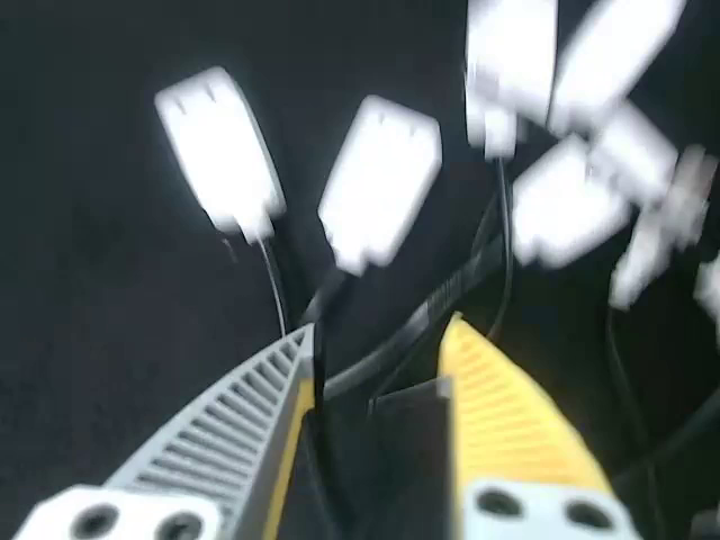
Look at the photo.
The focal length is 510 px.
> Seen from the camera, which is farther off, the spot at pixel [316, 302] or the spot at pixel [491, 460]? Return JSON.
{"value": "spot at pixel [316, 302]"}
> Quick check: how far is the spot at pixel [316, 302] from the spot at pixel [491, 460]? Use millimetres. Return JSON.
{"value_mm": 129}
> What is the depth value of the spot at pixel [167, 395]? Use millimetres. Return JSON.
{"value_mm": 215}
